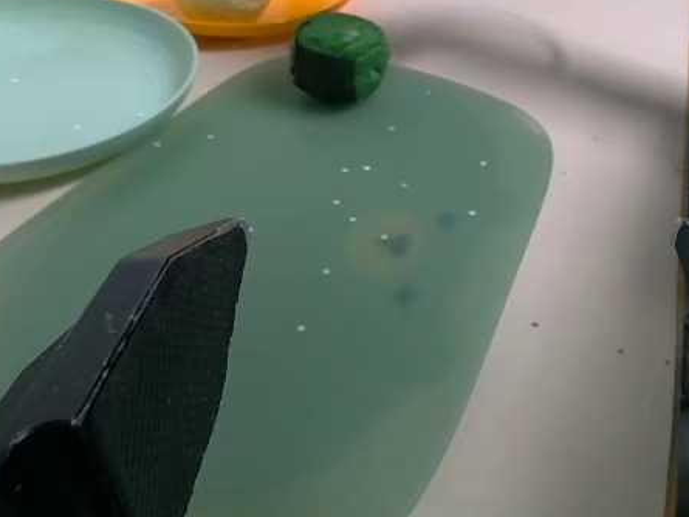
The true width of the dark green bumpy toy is 5.4 cm.
